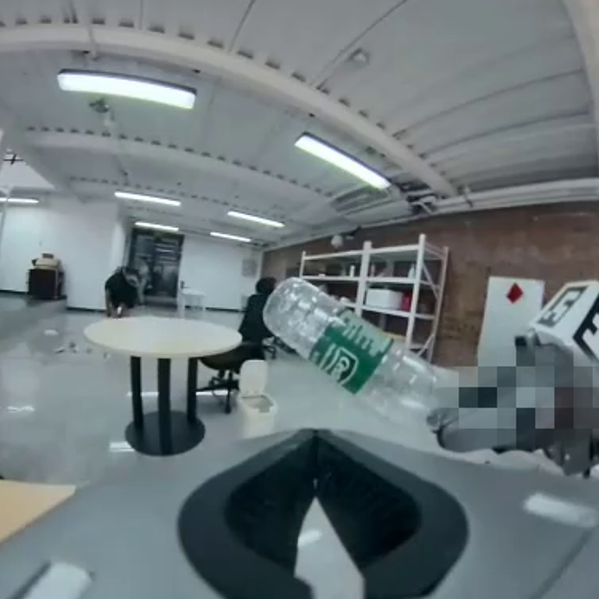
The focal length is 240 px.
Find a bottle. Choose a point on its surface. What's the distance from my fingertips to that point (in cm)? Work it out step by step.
Where the fingertips would meet: pixel (320, 425), depth ≈ 11.0 cm
Bottle: pixel (346, 348), depth ≈ 18.1 cm
Forward = object depth − fingertip depth = 18.1 − 11.0 = 7.1 cm
Right of the fingertips ≈ 2.4 cm
Down from the fingertips ≈ -2.8 cm
Total distance = √(forward² + right² + down²) = √(7.1² + 2.4² + (-2.8)²) = 8.0 cm
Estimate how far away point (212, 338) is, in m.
1.34
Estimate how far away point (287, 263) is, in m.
6.18
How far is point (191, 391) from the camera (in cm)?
153.0
